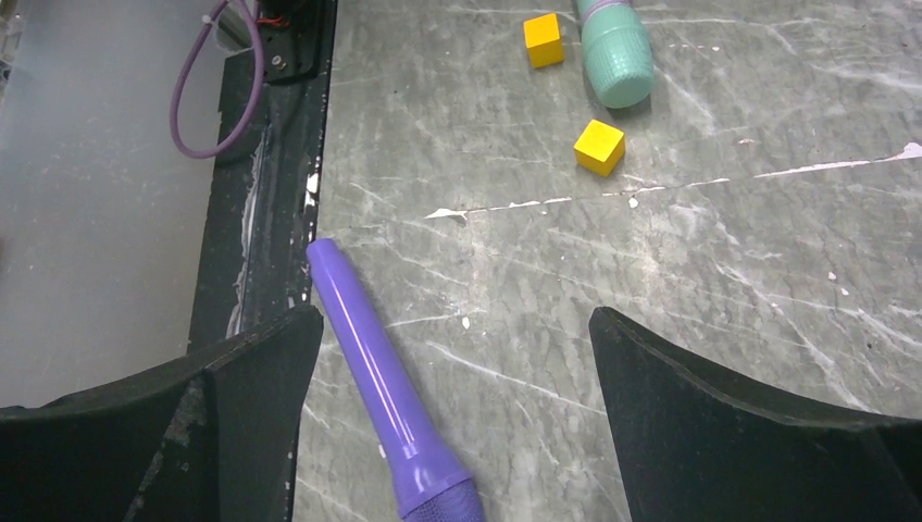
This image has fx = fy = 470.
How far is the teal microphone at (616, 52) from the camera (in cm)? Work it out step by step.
True size ~ 4.2 cm
Edge pixels: (584, 56), (649, 48)
Apparent size = sqrt((649 - 584)**2 + (56 - 48)**2) = 65 px
Distance from the camera = focal length * true size / apparent size = 470 * 4.2 / 65 = 30.4 cm
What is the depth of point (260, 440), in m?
0.110
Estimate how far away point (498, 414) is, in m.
0.314
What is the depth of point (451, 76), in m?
0.399
